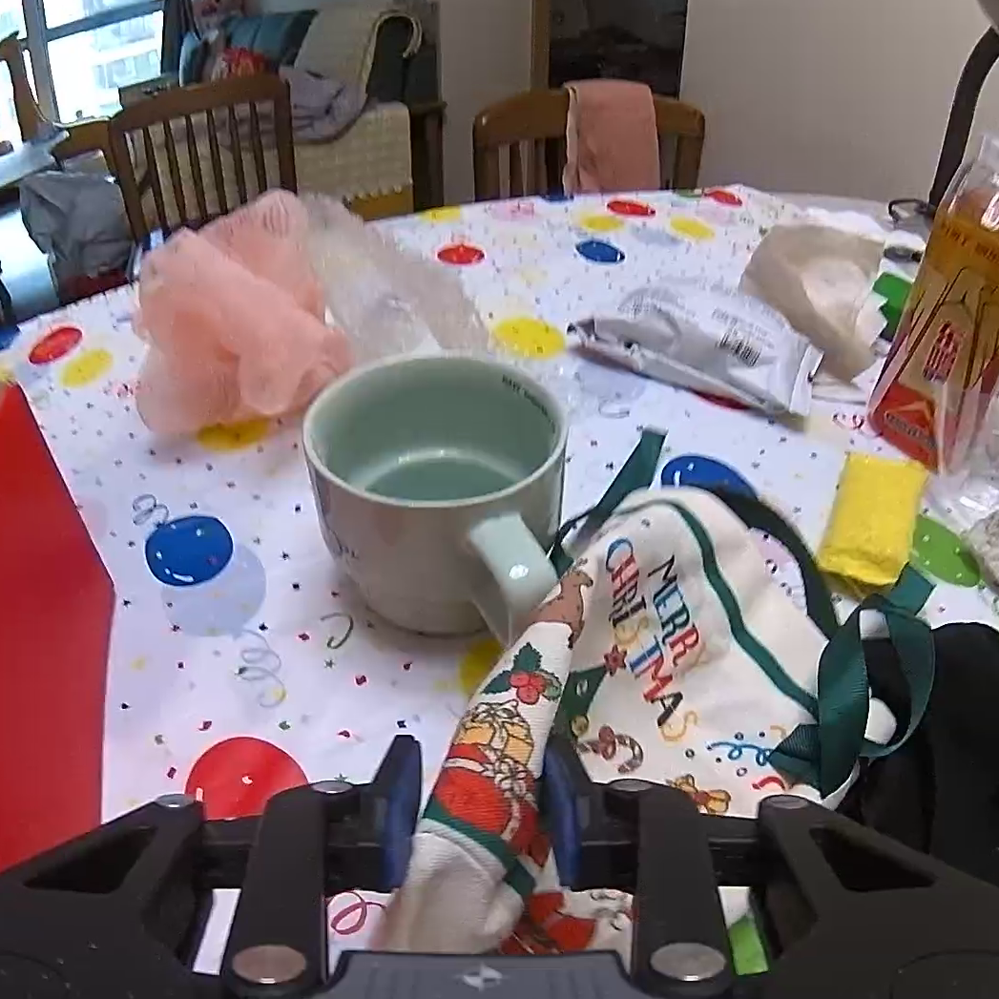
If the wrist turned the camera away from the balloon-print cloth located at column 256, row 676, would it be turning left or right?
Answer: Right.
If this photo were flipped top-to-bottom, on which side would the balloon-print cloth located at column 256, row 676 appear, right or left?
Answer: Left.
